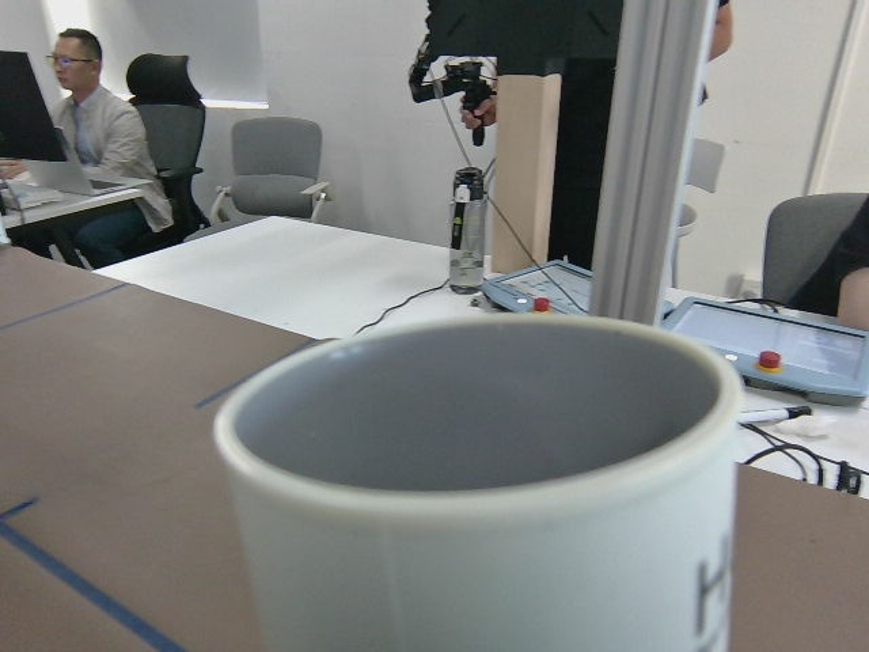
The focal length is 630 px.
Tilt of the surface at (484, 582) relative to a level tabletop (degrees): 71
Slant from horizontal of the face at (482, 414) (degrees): 77
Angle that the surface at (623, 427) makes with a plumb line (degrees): 13
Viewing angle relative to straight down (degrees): 65
